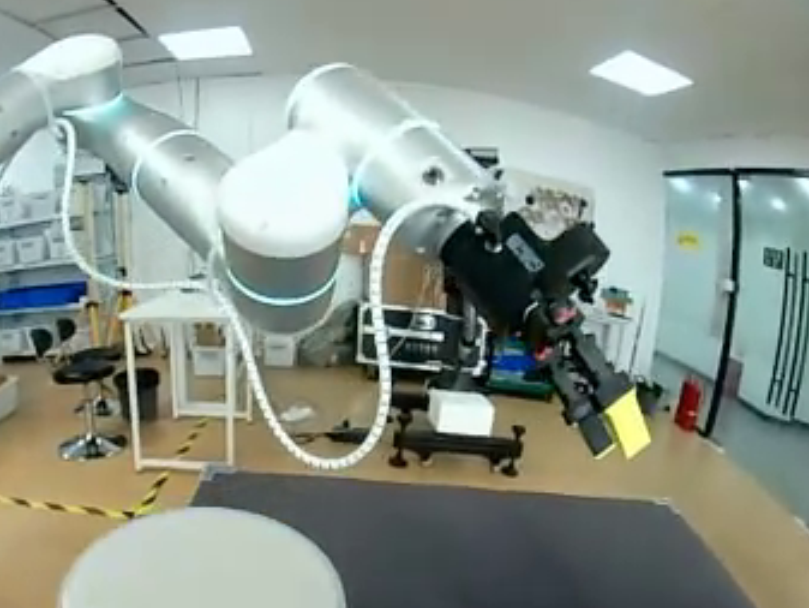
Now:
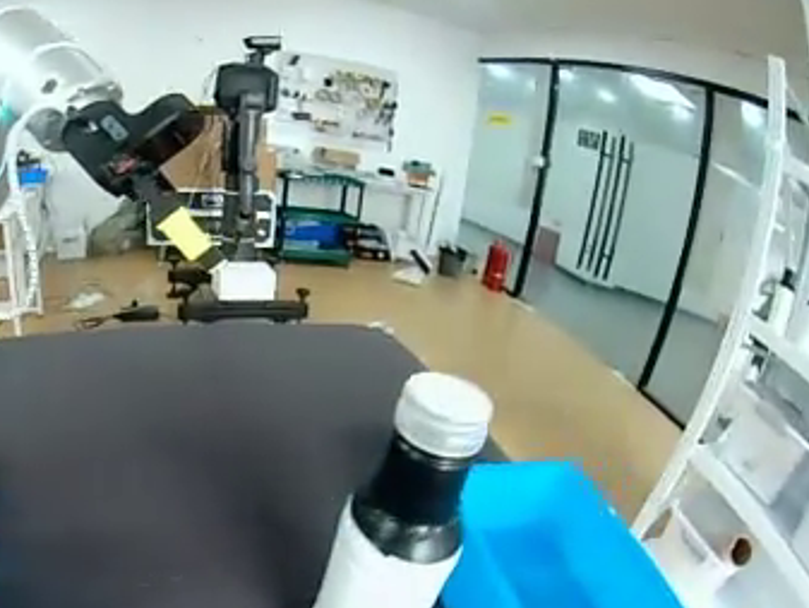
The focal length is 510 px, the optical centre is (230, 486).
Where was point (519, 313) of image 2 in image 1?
[710, 455]
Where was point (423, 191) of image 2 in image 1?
[621, 320]
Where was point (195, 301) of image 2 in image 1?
[412, 430]
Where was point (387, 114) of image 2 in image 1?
hidden
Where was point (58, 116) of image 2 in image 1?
[447, 219]
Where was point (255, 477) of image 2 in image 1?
out of view
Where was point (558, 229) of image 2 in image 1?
[741, 359]
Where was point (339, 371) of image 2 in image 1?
[652, 564]
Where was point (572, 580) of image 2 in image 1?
out of view
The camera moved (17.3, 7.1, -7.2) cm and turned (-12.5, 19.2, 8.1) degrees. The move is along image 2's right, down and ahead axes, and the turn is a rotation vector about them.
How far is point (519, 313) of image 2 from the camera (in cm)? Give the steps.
In image 1: (710, 455)
Lens distortion: too large to triangulate
Depth ~ 337.4 cm
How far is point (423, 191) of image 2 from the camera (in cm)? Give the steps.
In image 1: (621, 320)
Lens distortion: too large to triangulate
Depth ~ 388.0 cm
